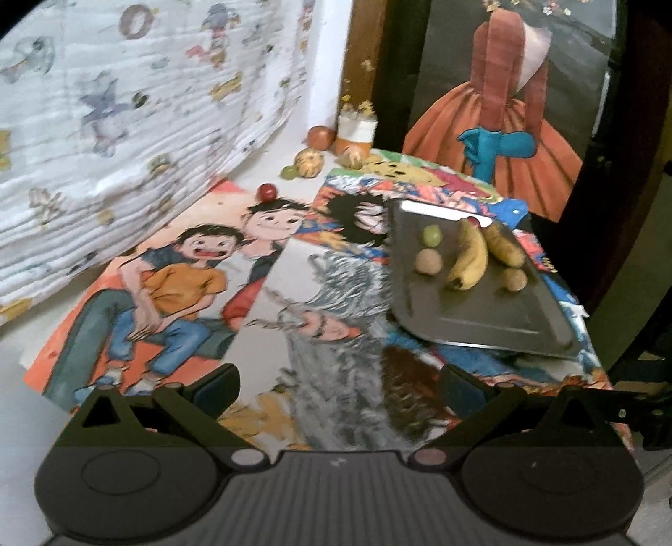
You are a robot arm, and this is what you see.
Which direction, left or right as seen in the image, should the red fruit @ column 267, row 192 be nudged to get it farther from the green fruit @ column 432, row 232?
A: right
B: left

B

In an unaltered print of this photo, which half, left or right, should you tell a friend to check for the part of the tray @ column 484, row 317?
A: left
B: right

B

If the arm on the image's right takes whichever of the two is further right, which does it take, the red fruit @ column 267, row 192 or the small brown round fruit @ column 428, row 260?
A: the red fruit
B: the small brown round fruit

B

